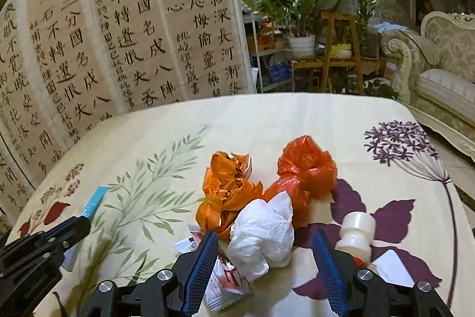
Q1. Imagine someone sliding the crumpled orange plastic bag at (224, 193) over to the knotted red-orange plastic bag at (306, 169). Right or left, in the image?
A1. right

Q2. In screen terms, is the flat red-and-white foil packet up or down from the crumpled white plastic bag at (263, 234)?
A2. down

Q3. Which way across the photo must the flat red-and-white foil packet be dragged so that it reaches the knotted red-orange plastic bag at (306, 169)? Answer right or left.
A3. right

